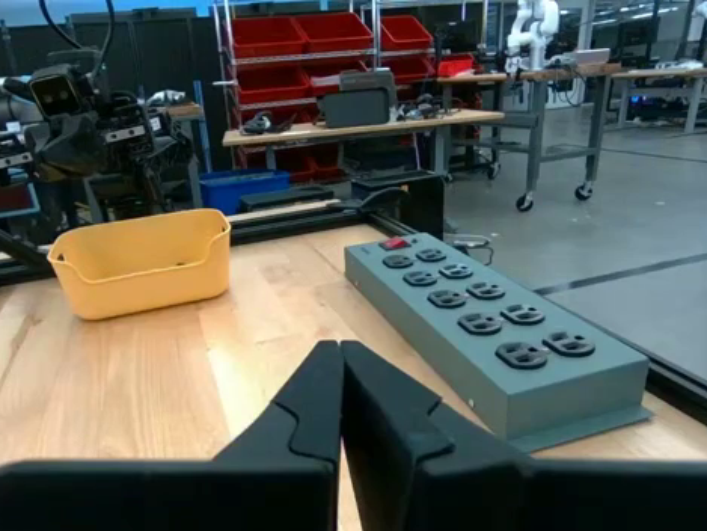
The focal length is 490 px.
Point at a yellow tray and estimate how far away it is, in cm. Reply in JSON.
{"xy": [143, 258], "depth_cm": 63.1}
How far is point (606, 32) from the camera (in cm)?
477.3
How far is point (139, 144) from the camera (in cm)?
55.3
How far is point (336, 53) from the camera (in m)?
3.383
